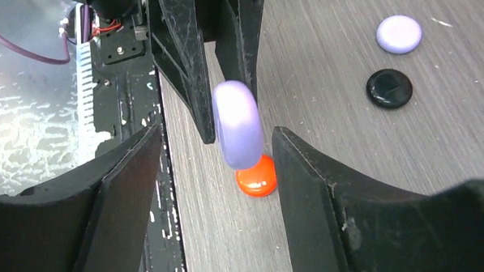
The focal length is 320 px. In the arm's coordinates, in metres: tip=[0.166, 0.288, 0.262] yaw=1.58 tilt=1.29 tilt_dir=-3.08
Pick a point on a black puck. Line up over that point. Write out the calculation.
Black puck: at (389, 88)
Where the gripper would land: (220, 138)
Error right in the picture ≈ 0.154 m
Error up in the picture ≈ 0.106 m
Picture right, in the arm's axes = (cos(yaw), sin(yaw)) = (cos(1.58), sin(1.58)) = (-0.009, 1.000)
Picture up, in the arm's axes = (-sin(yaw), cos(yaw)) = (-1.000, -0.009)
Move = error right × picture right + error up × picture up = 0.154 × (-0.009, 1.000) + 0.106 × (-1.000, -0.009) = (-0.107, 0.153) m
New position = tip + move = (0.166, 0.288) + (-0.107, 0.153) = (0.059, 0.441) m
Distance to move = √((-0.107)² + 0.153²) = 0.187 m
Already lined up (within 0.02 m)? 0.187 ≥ 0.02, so no
